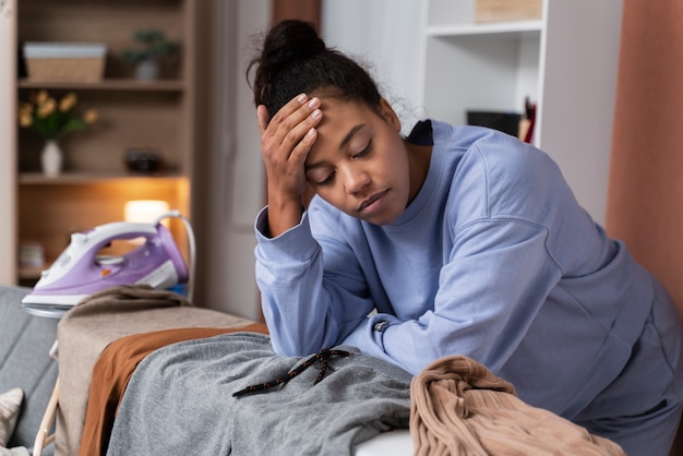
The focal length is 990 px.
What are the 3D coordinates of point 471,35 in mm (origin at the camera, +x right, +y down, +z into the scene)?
(348, -513, 2643)

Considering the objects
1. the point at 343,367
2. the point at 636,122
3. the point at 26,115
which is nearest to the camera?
the point at 343,367

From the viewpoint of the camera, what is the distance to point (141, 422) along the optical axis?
63.6 inches

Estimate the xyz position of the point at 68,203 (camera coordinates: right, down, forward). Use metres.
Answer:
(-1.23, -0.11, 4.45)

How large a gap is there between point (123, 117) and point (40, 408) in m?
2.54

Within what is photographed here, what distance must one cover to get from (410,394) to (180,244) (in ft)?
10.3

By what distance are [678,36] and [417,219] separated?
31.5 inches

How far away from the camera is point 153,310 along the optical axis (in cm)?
209

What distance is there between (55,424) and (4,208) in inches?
84.1

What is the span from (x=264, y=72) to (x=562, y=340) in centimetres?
66

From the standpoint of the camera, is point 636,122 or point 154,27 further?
point 154,27

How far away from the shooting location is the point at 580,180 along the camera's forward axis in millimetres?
2381

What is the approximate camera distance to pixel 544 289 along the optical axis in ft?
5.10

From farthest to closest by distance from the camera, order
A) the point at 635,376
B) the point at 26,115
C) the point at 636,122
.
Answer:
the point at 26,115
the point at 636,122
the point at 635,376

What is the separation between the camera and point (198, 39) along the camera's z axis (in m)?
4.74

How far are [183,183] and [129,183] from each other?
0.32m

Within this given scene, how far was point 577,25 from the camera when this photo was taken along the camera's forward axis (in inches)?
91.1

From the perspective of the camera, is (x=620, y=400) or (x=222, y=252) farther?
(x=222, y=252)

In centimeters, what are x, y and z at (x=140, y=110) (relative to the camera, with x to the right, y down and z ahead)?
(-92, -53, 452)

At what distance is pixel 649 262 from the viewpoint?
214cm

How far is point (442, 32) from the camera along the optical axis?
8.68 ft

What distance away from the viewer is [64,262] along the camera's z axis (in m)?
2.30

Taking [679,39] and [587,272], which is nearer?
[587,272]
